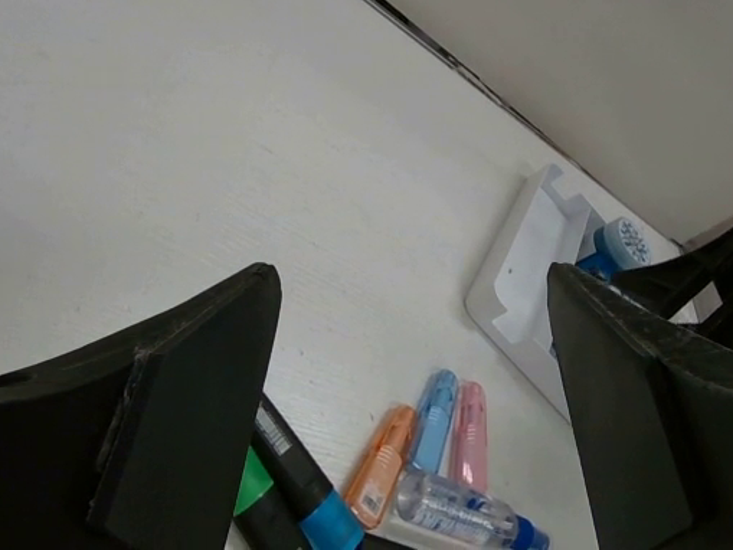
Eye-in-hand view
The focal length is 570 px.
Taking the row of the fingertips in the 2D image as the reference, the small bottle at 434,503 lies below it.
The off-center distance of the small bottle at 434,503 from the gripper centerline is 0.7 cm to the right.
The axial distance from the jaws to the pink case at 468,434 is 5.3 cm.
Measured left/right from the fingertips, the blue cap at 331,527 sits 5.0 cm to the left.
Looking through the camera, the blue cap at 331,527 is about 31.1 cm away.
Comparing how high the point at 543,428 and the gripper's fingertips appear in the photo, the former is lower.
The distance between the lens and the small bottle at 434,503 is 35.4 cm.
